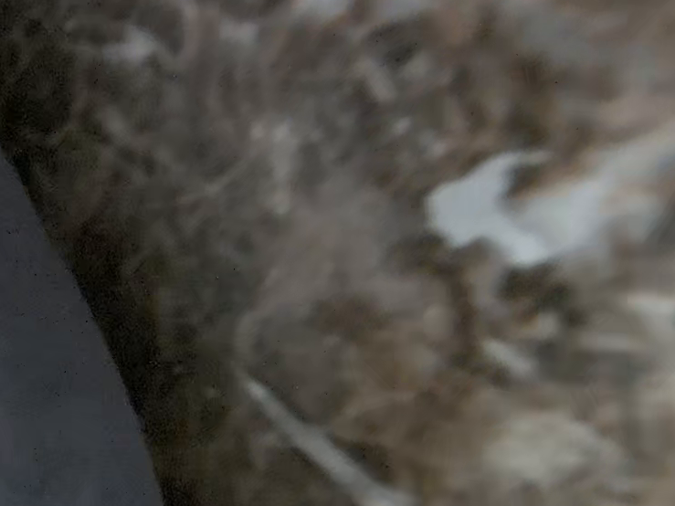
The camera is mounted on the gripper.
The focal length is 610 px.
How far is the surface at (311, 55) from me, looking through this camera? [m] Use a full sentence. The camera sees the surface at (311, 55) at a depth of 0.066 m.
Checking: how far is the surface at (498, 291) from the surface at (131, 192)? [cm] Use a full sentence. The estimated distance from the surface at (131, 192) to the surface at (498, 291) is 4.1 cm.
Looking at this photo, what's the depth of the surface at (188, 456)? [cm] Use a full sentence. In this image, the depth of the surface at (188, 456) is roughly 8.4 cm.
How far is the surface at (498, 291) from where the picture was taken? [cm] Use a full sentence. From where the picture was taken, the surface at (498, 291) is about 7.0 cm away.
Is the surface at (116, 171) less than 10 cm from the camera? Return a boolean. true
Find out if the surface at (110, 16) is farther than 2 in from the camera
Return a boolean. true
